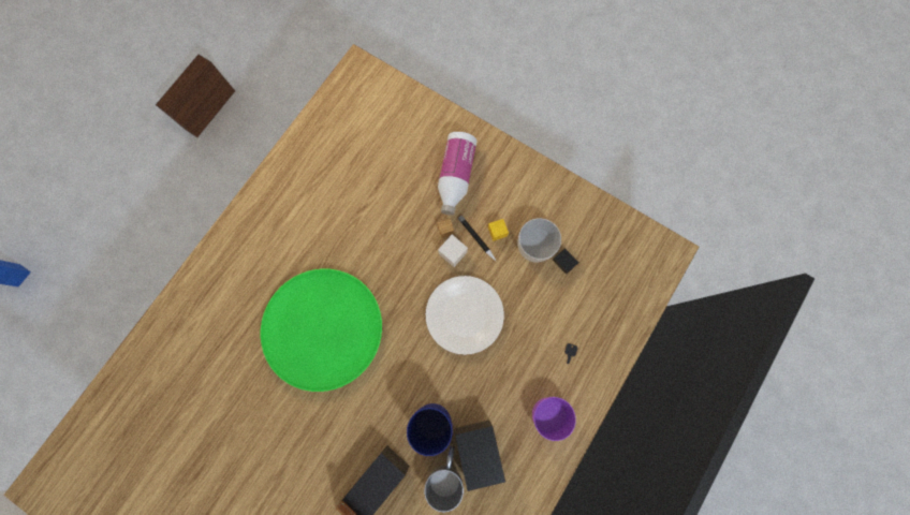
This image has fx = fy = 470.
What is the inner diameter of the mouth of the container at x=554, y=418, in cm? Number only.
7.7
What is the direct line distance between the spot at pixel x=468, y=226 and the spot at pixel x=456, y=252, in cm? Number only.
7.6
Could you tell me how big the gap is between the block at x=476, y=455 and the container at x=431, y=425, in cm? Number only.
0.7
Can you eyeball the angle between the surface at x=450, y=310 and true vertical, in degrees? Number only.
89
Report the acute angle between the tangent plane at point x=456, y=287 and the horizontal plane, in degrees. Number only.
26
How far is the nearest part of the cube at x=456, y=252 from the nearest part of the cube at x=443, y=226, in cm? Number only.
1.0
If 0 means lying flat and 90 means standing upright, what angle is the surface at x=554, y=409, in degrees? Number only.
0
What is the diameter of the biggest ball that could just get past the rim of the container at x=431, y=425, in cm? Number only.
7.6
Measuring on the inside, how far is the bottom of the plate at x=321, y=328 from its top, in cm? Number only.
1.7
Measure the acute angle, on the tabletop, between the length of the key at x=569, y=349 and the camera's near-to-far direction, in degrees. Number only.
20
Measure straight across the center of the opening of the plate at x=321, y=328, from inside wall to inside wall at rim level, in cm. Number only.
24.6
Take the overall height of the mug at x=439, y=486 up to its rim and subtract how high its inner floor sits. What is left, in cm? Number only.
6.7
